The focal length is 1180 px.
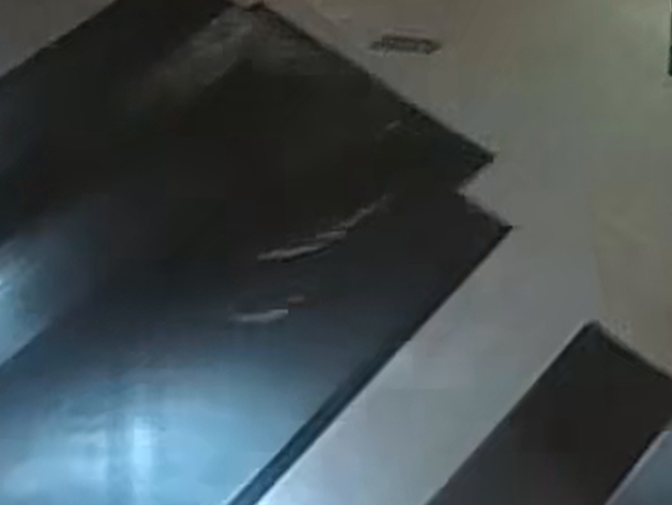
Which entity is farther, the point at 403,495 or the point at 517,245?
the point at 517,245

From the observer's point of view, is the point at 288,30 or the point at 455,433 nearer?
the point at 455,433

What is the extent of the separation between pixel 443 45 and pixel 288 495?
375 mm

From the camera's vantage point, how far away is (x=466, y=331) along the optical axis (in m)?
0.650

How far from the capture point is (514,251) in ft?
2.260

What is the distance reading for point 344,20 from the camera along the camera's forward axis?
0.823 metres

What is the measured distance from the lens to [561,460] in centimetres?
60.0

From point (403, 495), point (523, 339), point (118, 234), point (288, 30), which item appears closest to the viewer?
point (403, 495)

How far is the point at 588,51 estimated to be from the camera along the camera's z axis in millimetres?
808

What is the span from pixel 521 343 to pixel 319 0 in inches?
12.01

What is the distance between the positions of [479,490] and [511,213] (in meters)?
0.184

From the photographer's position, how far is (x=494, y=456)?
59.7 centimetres

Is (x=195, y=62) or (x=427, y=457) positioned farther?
(x=195, y=62)

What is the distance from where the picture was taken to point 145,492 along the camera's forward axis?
1.918 feet

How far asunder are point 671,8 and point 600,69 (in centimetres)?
9.3

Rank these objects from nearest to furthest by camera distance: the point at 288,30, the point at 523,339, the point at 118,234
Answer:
the point at 523,339
the point at 118,234
the point at 288,30

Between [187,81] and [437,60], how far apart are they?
0.175 metres

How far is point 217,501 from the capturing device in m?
0.582

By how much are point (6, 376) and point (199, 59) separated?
0.255 m

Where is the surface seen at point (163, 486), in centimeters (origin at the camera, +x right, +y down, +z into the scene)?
(-8.5, 11.5, 58.7)

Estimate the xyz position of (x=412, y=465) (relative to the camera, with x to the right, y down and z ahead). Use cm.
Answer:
(3.7, 10.4, 59.5)

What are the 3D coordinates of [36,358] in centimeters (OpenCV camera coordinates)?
(-16.8, 6.0, 65.9)

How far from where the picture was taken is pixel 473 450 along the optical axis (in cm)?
60.0
